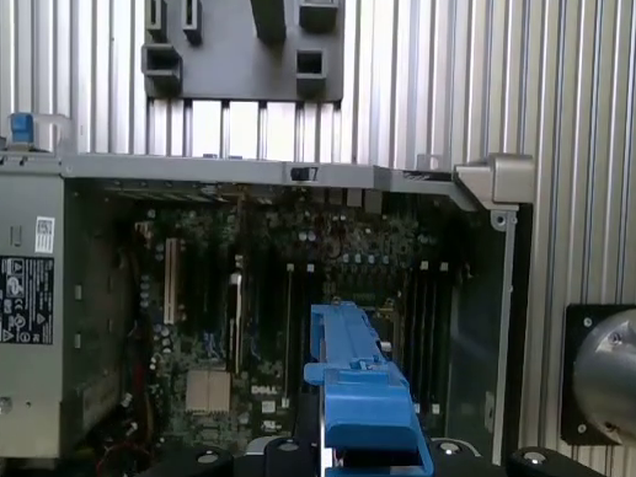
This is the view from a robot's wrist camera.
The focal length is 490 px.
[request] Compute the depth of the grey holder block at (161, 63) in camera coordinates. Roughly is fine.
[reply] 0.49 m
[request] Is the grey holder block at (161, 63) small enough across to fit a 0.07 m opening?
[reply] yes
